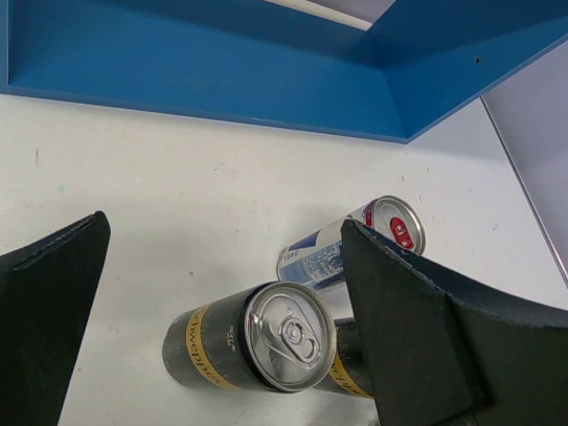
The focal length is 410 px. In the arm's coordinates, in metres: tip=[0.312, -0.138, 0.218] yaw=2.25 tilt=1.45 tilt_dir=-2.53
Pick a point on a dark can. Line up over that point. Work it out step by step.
Dark can: at (265, 337)
Going straight down, the gripper lands at: (105, 327)
Offset right in the image ≈ 0.053 m
Offset up in the image ≈ -0.024 m
Image right, in the arm's axes = (cos(yaw), sin(yaw)) = (cos(2.25), sin(2.25)) = (-0.628, 0.778)
Image up, in the arm's axes = (-sin(yaw), cos(yaw)) = (-0.778, -0.628)
Move = offset right × image right + offset up × image up = 0.053 × (-0.628, 0.778) + (-0.024) × (-0.778, -0.628) = (-0.015, 0.056) m
Goal = tip + move = (0.312, -0.138) + (-0.015, 0.056) = (0.297, -0.082) m
Length of the move = √((-0.015)² + 0.056²) = 0.058 m
Already lined up (within 0.02 m)? 0.058 ≥ 0.02, so no
